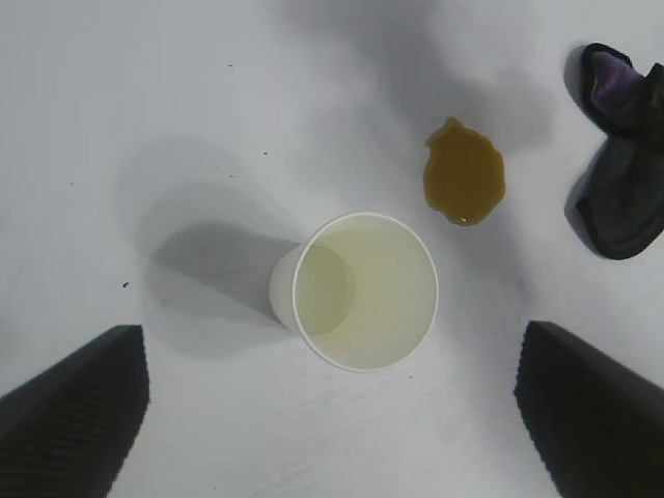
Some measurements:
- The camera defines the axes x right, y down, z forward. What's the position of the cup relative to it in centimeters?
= (1.6, 3.0, 31.1)
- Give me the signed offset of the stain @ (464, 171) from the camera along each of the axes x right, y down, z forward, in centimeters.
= (9.0, -4.5, 34.6)
